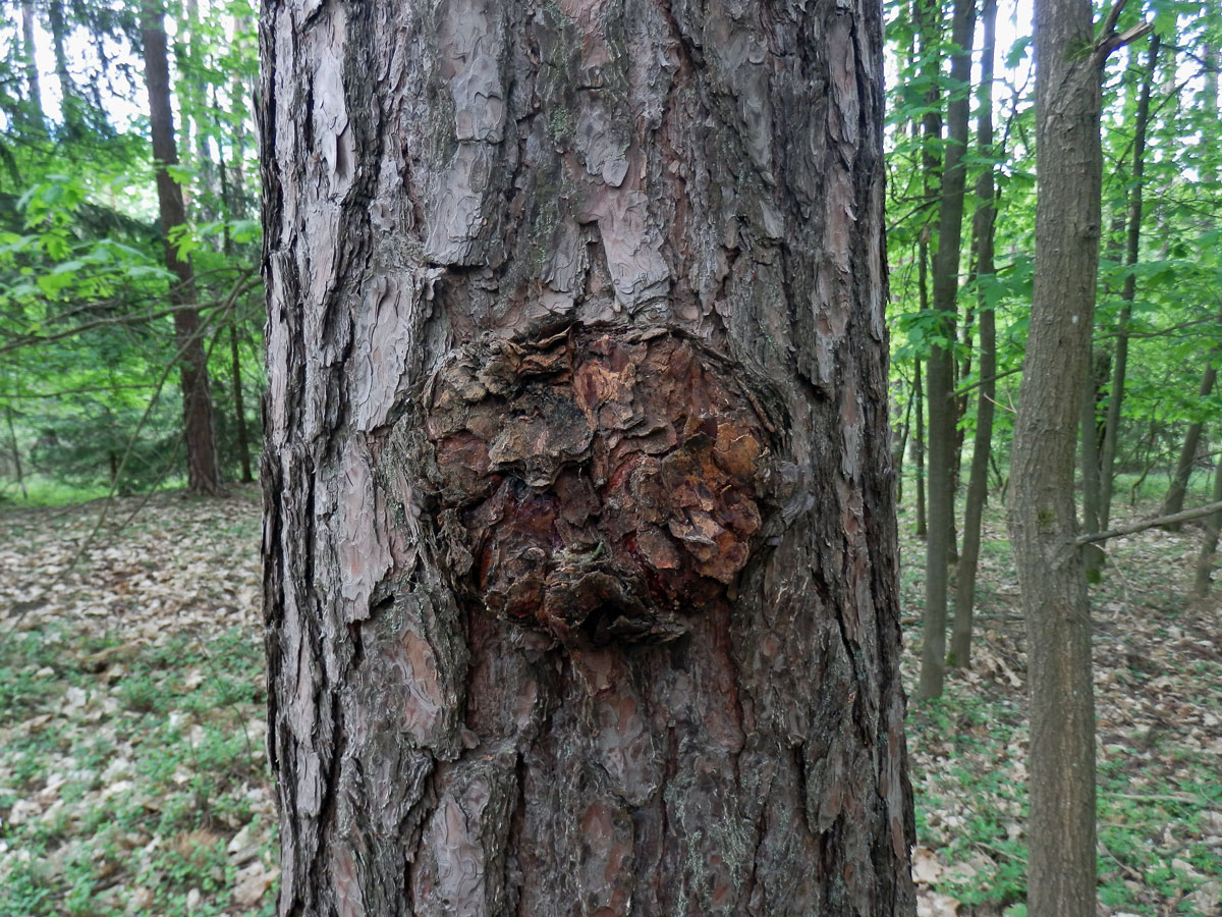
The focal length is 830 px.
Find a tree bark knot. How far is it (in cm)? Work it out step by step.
Position in the image: (597, 481)
Edges: (428, 436), (760, 520)
Size in the image = √((760 − 428)² + (520 − 436)²) = 342 px
Actual size ≈ 19.0 cm
Distance from the camera = focal length × actual size / size in the image = 830 × 19.0 / 342 = 46.1 cm
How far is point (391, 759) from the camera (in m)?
0.485
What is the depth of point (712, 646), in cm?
47.4
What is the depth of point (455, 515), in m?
0.463
